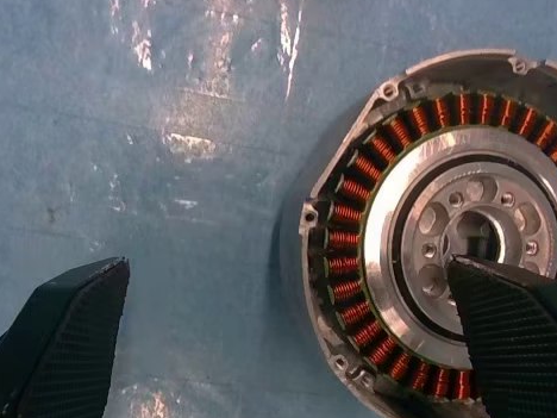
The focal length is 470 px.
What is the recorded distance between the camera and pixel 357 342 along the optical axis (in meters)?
0.120

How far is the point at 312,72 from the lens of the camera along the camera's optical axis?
14.7 centimetres

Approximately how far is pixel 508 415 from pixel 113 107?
11.9cm

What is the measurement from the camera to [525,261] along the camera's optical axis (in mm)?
119

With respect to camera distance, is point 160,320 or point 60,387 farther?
point 160,320

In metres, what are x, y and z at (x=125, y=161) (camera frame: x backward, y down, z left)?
(-0.133, -0.014, 0.044)

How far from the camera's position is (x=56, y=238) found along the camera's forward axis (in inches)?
5.02

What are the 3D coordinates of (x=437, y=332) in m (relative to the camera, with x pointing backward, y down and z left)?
(-0.118, 0.030, -0.039)

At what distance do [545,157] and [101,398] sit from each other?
12.2 cm

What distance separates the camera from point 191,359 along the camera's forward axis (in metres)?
0.135

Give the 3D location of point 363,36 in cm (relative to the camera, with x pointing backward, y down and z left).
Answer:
(-15.2, -5.4, -2.6)

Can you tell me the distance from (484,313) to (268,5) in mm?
104

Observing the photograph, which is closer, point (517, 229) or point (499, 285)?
point (499, 285)

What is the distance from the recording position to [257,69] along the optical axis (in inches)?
5.59

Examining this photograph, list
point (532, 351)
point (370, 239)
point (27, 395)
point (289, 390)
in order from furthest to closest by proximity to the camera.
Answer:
point (289, 390)
point (370, 239)
point (532, 351)
point (27, 395)

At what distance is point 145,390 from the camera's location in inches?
5.18

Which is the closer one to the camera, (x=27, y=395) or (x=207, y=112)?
(x=27, y=395)

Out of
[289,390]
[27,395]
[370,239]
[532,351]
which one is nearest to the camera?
[27,395]

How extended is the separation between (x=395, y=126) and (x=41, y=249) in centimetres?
10.0

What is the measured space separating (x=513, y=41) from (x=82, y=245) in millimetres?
154

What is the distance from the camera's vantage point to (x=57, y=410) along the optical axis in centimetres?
6.4

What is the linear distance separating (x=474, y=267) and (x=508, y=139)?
0.042 metres

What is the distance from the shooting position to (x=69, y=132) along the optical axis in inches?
5.09
